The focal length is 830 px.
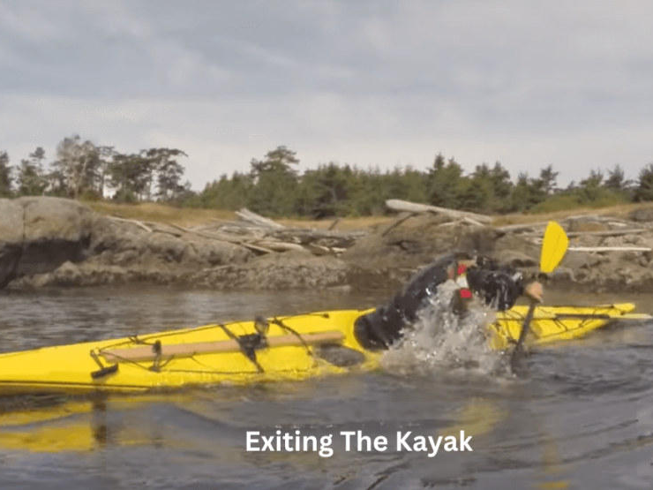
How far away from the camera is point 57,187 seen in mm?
31969

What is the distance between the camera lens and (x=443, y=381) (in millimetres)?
7113

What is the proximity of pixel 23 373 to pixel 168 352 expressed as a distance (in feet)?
3.71

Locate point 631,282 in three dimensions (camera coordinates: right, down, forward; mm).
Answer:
(5969, 726, 16281)

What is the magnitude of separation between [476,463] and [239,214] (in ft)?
63.9

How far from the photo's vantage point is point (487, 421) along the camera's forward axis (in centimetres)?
584

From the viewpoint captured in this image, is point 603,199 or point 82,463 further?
point 603,199

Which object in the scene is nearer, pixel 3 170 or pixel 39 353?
pixel 39 353

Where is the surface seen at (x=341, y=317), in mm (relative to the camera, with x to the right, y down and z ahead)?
(144, 675, 7762)

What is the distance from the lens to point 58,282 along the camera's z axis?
1847cm

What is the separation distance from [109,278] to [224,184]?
15.2m

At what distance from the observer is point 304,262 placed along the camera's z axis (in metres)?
18.0

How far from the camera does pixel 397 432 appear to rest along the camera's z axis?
5.56 m

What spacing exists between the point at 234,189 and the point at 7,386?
1017 inches

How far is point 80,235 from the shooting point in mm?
18703

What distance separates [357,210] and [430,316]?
21.4 m

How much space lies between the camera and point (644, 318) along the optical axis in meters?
10.8

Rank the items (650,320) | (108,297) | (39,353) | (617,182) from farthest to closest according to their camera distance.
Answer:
(617,182) → (108,297) → (650,320) → (39,353)

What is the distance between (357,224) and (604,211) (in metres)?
7.37

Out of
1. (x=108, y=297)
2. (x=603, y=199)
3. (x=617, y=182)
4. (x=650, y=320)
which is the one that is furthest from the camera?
(x=617, y=182)

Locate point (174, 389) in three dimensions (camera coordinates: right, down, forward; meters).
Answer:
(-1.21, 1.15, 6.60)

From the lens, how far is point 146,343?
22.9 feet

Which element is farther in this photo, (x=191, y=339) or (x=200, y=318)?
(x=200, y=318)
